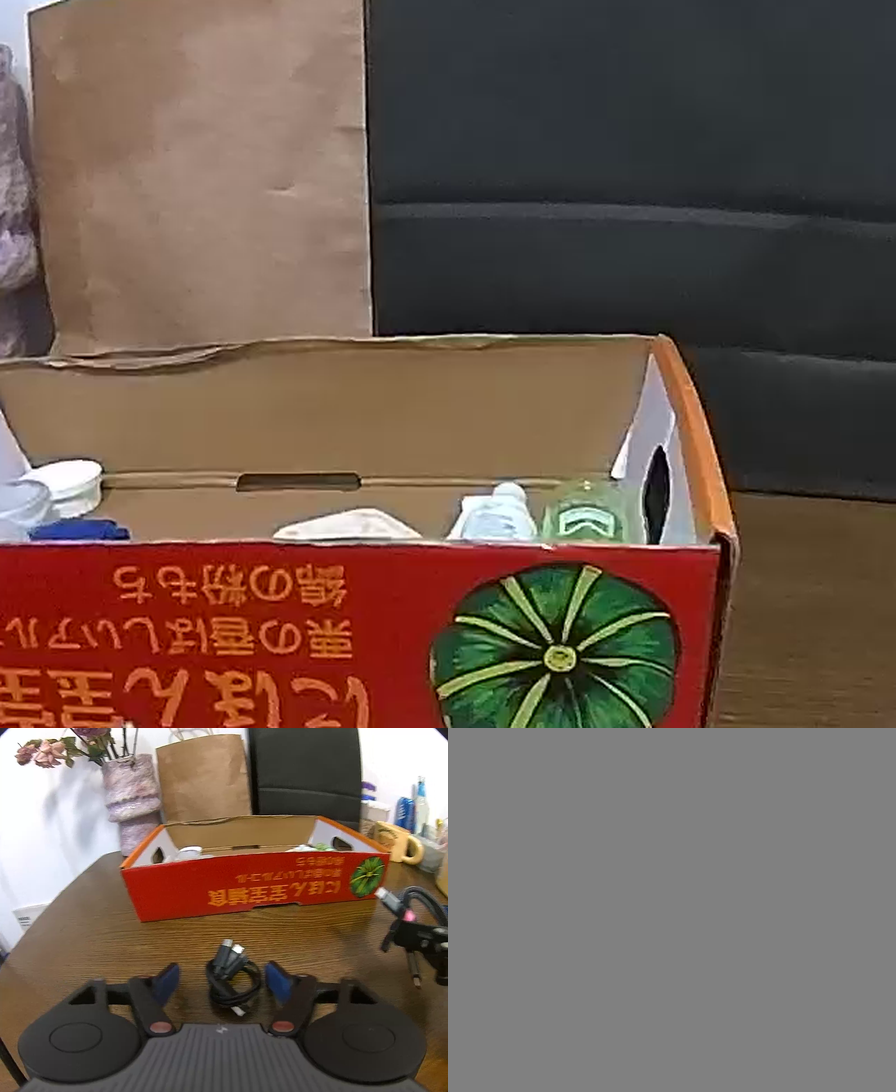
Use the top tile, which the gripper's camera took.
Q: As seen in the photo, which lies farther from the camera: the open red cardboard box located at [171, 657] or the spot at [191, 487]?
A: the spot at [191, 487]
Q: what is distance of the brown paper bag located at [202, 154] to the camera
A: approximately 53.6 centimetres
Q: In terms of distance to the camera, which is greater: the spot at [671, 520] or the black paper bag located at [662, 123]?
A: the black paper bag located at [662, 123]
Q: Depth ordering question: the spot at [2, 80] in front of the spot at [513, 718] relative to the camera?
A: no
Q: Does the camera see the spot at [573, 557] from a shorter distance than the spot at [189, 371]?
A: yes
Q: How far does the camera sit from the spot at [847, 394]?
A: approximately 44.7 centimetres
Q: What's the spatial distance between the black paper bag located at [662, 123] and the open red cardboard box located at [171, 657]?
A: approximately 31.2 centimetres
